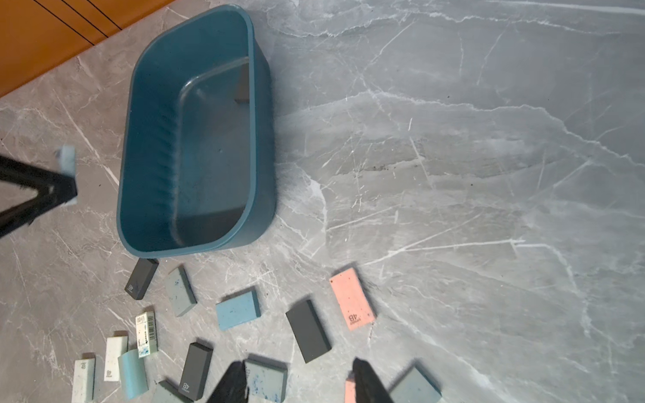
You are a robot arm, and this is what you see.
**distance from camera to the point at (24,355), in mm? Return JSON.**
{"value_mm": 366}

**What's the camera depth reading for the pink eraser seen at (352,298), in mm? Return JSON.**
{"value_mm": 251}

**What distance separates the barcode label seen at (146,333) from the camera, in mm? Return JSON.**
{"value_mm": 302}

**From where this photo was taken, how far away is the point at (320,173), in mm? Return JSON.**
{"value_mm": 299}

**So how far away from us is the point at (337,399) in this picture, in mm? Return JSON.**
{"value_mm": 243}

**How far away from the viewer does the point at (134,204) sit, in mm? Return JSON.**
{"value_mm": 302}

